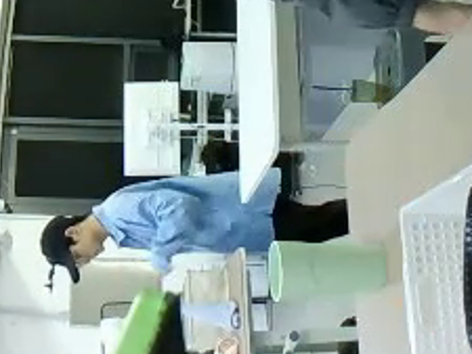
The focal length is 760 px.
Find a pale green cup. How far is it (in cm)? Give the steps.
Pixel: (338, 267)
Endpoints: (328, 244), (328, 296)
Span in pixels = 296 - 244 = 52 px
Real span ≈ 7.5 cm
Distance from the camera = focal length × real span / span in pixels = 760 × 7.5 / 52 = 109.6 cm
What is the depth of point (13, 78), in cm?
530.5
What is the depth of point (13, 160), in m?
5.193
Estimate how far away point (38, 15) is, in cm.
542.4
